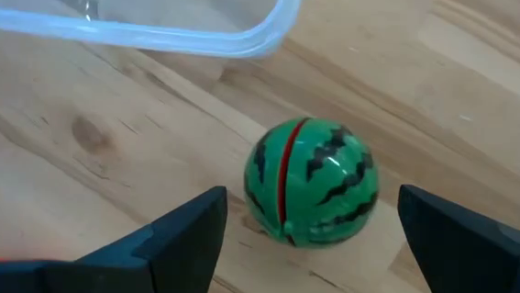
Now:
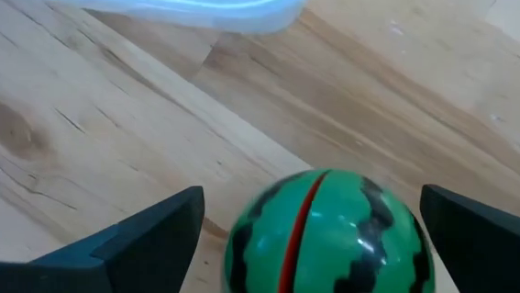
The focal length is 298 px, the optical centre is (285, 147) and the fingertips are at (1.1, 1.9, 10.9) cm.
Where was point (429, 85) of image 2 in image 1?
[379, 87]
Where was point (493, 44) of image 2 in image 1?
[422, 55]
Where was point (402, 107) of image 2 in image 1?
[361, 103]
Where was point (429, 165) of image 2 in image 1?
[386, 145]
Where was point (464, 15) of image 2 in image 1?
[401, 36]
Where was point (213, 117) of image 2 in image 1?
[227, 117]
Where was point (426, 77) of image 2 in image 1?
[377, 82]
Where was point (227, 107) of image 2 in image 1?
[237, 109]
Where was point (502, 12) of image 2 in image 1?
[428, 33]
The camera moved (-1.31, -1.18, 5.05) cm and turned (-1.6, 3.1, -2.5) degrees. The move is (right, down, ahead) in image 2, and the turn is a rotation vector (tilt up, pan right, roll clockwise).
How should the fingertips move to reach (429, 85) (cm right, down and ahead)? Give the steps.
In image 1: (379, 87)
Lens distortion: small
Corrected for the turn = (379, 87) rotated by (1.6, -3.1, 2.5) degrees = (365, 83)
Parallax in x = 365 - 429 = -64 px
Pixels from centre = 365 - 285 = 80 px
Depth = (focal length * move right - pixels from centre * move ahead) / parallax = (298 * (-1.31) - 80 * 5.05) / (-64) = (-390.38 - 404) / (-64) = -794.38 / (-64) = 12.4 cm
Right of the camera = (x - centre x) * depth / focal length = (429 - 285) * 12.4 / 298 = 6.0 cm
Down from the camera = (y - centre y) * depth / focal length = (85 - 147) * 12.4 / 298 = -2.6 cm
Offset = (right, down, depth) - fingertips = (6.0, -2.6, 12.4) - (1.1, 1.9, 10.9) = (4.9, -4.5, 1.5) cm
Would the fingertips close on that exact spot? no
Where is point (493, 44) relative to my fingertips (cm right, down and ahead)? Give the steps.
In image 1: (422, 55)
Lens distortion: small
Corrected for the turn = (422, 55) rotated by (1.6, -3.1, 2.5) degrees = (408, 54)
Parallax in x = 408 - 493 = -85 px
Pixels from centre = 408 - 285 = 123 px
Depth = (focal length * move right - pixels from centre * move ahead) / parallax = (298 * (-1.31) - 123 * 5.05) / (-85) = (-390.38 - 621.15) / (-85) = -1011.53 / (-85) = 11.9 cm
Right of the camera = (x - centre x) * depth / focal length = (493 - 285) * 11.9 / 298 = 8.3 cm
Down from the camera = (y - centre y) * depth / focal length = (44 - 147) * 11.9 / 298 = -4.1 cm
Offset = (right, down, depth) - fingertips = (8.3, -4.1, 11.9) - (1.1, 1.9, 10.9) = (7.2, -6.0, 1.0) cm
Would the fingertips close on that exact spot? no
